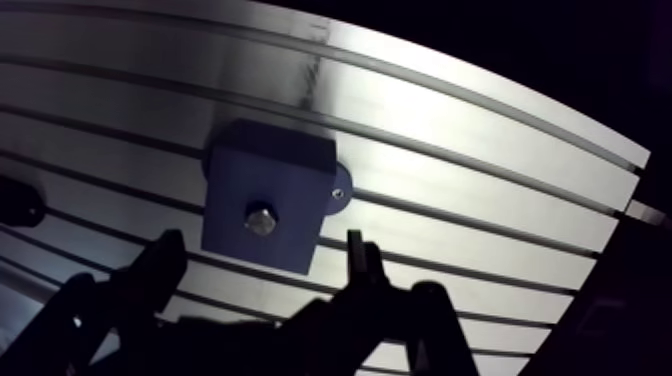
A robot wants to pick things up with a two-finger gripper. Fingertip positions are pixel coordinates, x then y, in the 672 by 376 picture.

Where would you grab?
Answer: [[204, 182], [333, 214]]

